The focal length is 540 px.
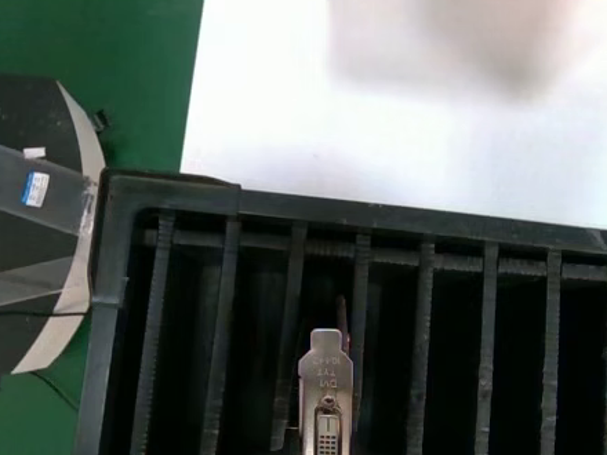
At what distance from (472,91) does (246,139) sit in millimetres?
204

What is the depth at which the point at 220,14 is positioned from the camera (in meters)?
0.481

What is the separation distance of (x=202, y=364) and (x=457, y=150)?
0.278m

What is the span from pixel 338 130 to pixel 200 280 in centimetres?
17.5

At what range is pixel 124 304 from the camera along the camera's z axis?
0.331 metres

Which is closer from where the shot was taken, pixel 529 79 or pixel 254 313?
pixel 254 313

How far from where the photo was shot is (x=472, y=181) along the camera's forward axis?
46.9 centimetres

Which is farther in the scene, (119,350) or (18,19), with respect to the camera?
(18,19)

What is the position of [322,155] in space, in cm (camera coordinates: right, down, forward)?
(1.6, -6.1, 46.5)

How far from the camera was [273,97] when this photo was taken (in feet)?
1.546

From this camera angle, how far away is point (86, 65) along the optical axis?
3.869 feet

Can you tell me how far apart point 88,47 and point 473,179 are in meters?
1.010

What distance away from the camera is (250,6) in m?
0.484

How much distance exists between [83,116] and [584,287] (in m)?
0.890

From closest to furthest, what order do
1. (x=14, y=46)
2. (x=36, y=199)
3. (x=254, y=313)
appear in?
(x=254, y=313), (x=36, y=199), (x=14, y=46)

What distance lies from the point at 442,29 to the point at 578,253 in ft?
0.862

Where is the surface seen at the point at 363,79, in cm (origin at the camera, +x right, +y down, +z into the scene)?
(5.2, -12.9, 47.9)

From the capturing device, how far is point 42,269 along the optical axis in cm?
87.0

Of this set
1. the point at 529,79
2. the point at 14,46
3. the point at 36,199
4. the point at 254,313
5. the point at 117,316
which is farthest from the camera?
the point at 14,46

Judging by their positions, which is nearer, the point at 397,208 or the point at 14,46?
the point at 397,208

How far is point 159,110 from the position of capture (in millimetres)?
1172

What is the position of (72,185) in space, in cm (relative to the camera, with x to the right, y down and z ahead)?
(-38.3, -6.9, 89.0)

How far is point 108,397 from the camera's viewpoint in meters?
0.315
